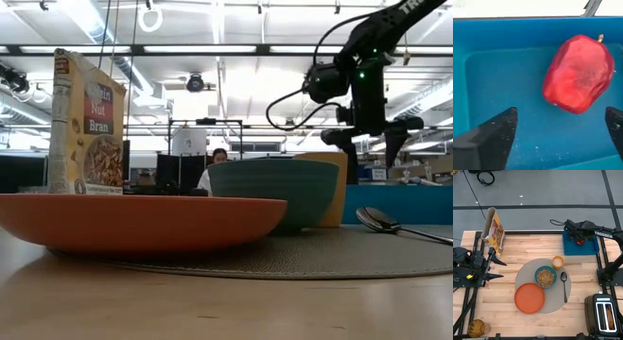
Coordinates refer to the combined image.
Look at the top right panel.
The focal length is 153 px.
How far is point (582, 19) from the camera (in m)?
0.173
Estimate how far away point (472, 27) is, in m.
0.163
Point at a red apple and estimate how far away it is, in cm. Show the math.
Pixel: (578, 73)
Endpoints: (552, 61), (607, 88)
Apparent size = √((607 − 552)² + (88 − 61)²) = 61 px
True size ≈ 6.7 cm
Depth = focal length × true size / apparent size = 153 × 6.7 / 61 = 16.8 cm
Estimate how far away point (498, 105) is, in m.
0.205
